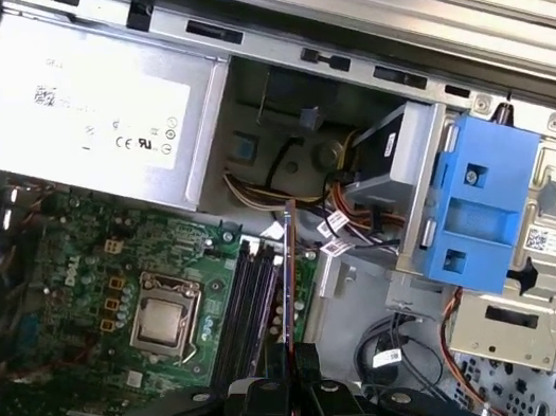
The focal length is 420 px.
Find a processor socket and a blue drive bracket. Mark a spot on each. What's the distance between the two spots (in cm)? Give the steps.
Processor socket: at (164, 324), depth: about 35.4 cm
Blue drive bracket: at (482, 177), depth: about 20.7 cm
Difference in the image plane: about 21.6 cm
Depth difference = 35.4 - 20.7 = 14.7 cm
Total distance = sqrt(difference in the image plane^2 + depth difference^2) = sqrt(21.6^2 + 14.7^2) = 26.1 cm
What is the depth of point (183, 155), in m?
0.210
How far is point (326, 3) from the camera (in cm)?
19.1
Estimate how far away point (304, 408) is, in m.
0.123
